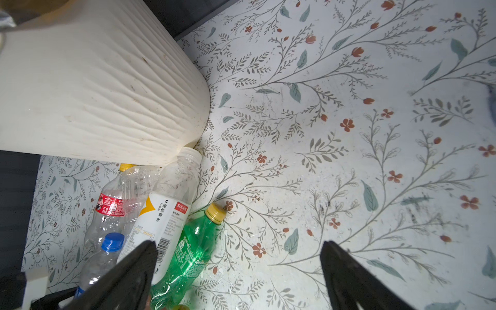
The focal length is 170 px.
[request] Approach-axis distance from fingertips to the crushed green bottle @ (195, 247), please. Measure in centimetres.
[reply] That'd be 10.4 cm.
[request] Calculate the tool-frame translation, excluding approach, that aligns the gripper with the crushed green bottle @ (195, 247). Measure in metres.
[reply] Move the gripper 0.061 m left and 0.140 m down.
